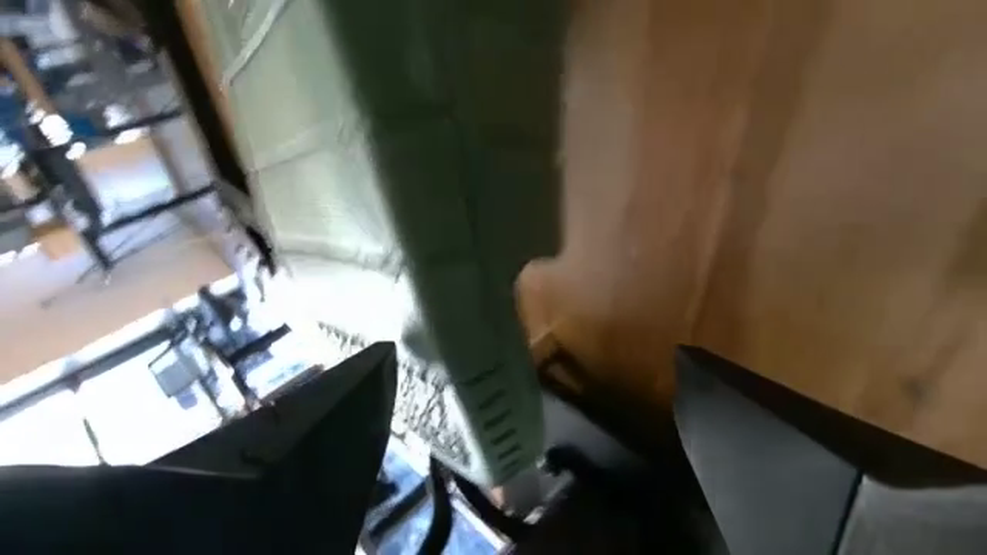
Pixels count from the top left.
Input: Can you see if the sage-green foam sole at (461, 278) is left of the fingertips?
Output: yep
